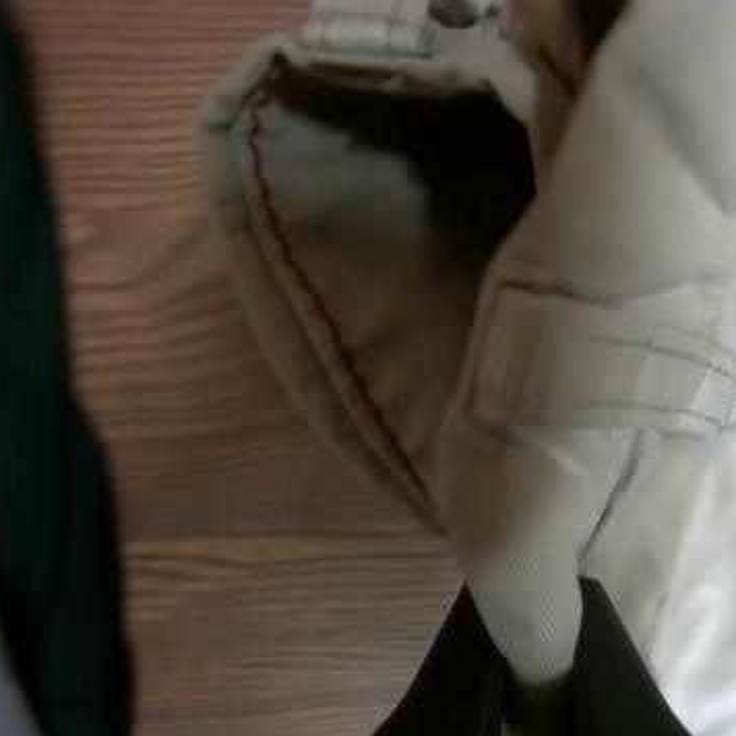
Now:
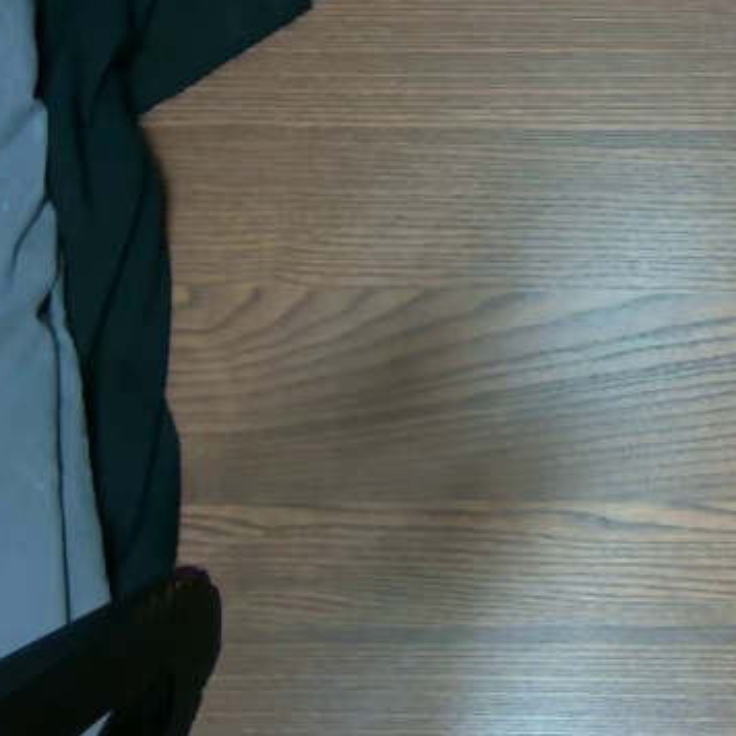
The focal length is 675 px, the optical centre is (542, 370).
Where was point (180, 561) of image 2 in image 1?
[133, 616]
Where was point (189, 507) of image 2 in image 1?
[137, 545]
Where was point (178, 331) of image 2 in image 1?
[82, 288]
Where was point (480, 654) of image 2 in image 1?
hidden
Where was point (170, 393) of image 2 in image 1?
[81, 384]
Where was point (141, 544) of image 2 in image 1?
[66, 611]
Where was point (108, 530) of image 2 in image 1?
[9, 601]
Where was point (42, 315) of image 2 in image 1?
out of view
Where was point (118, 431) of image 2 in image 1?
[3, 452]
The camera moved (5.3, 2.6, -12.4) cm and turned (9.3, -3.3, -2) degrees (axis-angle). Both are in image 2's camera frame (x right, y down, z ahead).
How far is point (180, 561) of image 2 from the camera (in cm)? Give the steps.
Match in image 1: (133, 616)
Lens distortion: small
Without the rotation = (133, 616) rotated by (-9.3, 3.3, 2) degrees = (146, 723)
Parallax in y = 723 - 561 = 162 px
Pixels from centre = 723 - 370 = 353 px
Depth = (focal length × move down - pixels from centre × move ahead) / parallax = (675 × 2.6 - 353 × (-12.4)) / 162 = (1755 - (-4377.2)) / 162 = 6132.2 / 162 = 37.9 cm
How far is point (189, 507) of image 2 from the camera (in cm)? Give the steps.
Match in image 1: (137, 545)
Lens distortion: small
Without the rotation = (137, 545) rotated by (-9.3, 3.3, 2) degrees = (160, 646)
Parallax in y = 646 - 507 = 139 px
Pixels from centre = 646 - 370 = 276 px
Depth = (focal length × move down - pixels from centre × move ahead) / parallax = (675 × 2.6 - 276 × (-12.4)) / 139 = (1755 - (-3422.4)) / 139 = 5177.4 / 139 = 37.2 cm
